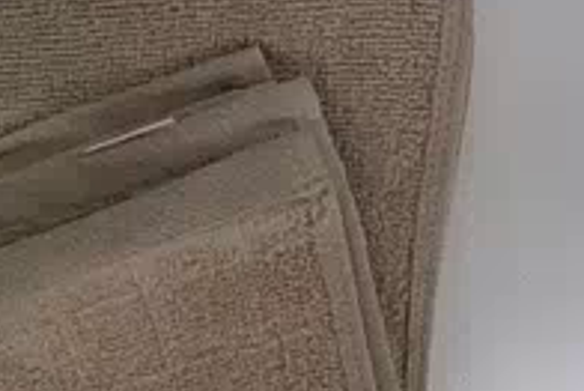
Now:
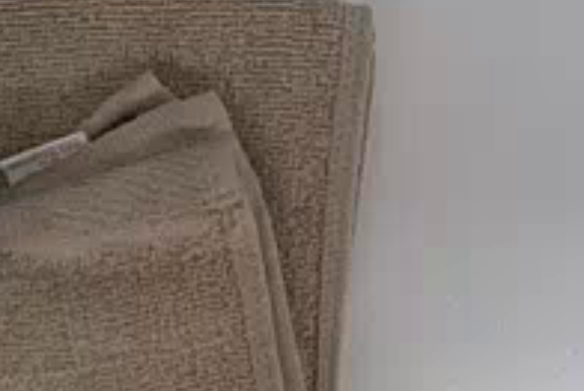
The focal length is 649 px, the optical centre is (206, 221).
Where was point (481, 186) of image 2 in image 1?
[577, 168]
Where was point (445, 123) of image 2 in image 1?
[542, 104]
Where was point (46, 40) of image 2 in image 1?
[140, 26]
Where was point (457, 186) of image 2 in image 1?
[553, 168]
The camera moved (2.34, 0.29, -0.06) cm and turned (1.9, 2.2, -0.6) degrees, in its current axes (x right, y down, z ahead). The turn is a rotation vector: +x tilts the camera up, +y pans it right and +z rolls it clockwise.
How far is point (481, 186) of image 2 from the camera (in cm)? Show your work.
Same point in image 1: (577, 168)
Lens distortion: small
Without the rotation = (577, 168) rotated by (-1.9, -2.2, 0.6) degrees = (544, 194)
Shift in x = 544 - 481 = 63 px
Pixels from centre = 544 - 206 = 338 px
Depth = (focal length × move right - pixels from centre × move ahead) / shift = (649 × 2.34 - 338 × (-0.06)) / 63 = (1518.66 - (-20.28)) / 63 = 1538.94 / 63 = 24.4 cm
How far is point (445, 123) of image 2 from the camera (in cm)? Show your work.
Same point in image 1: (542, 104)
Lens distortion: small
Without the rotation = (542, 104) rotated by (-1.9, -2.2, 0.6) degrees = (510, 131)
Shift in x = 510 - 445 = 65 px
Pixels from centre = 510 - 206 = 304 px
Depth = (focal length × move right - pixels from centre × move ahead) / shift = (649 × 2.34 - 304 × (-0.06)) / 65 = (1518.66 - (-18.24)) / 65 = 1536.9 / 65 = 23.6 cm
